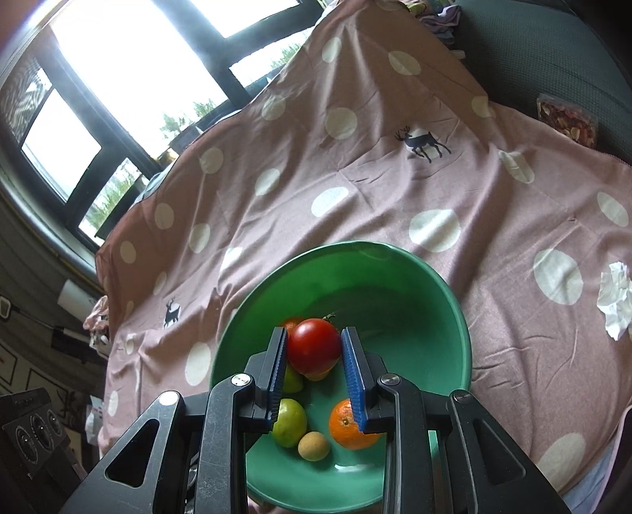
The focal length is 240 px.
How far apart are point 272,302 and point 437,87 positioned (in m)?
0.476

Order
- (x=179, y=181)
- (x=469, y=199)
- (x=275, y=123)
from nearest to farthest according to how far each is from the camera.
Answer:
(x=469, y=199) → (x=275, y=123) → (x=179, y=181)

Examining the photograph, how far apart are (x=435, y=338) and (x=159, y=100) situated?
57.48 inches

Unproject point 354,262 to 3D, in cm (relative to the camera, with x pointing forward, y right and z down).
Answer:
(21.3, 3.5, -0.8)

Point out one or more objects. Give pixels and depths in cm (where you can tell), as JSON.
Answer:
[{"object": "bowl", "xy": [415, 316], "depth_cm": 19.8}, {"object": "crumpled white tissue", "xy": [614, 301]}]

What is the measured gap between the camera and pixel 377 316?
0.739ft

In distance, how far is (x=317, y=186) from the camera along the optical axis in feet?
1.416

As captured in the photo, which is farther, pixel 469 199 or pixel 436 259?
pixel 469 199

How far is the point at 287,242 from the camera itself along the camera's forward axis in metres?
0.379

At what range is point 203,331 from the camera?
34.6cm

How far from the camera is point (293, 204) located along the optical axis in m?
0.435

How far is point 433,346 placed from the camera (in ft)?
0.572

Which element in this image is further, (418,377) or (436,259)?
(436,259)

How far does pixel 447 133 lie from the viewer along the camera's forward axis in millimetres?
332

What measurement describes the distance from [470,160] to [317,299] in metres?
0.324

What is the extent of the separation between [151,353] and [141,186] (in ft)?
3.760

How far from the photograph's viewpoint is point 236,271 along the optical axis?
1.205 ft

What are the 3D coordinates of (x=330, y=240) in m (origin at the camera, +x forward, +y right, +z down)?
(0.333, 0.021, -0.043)
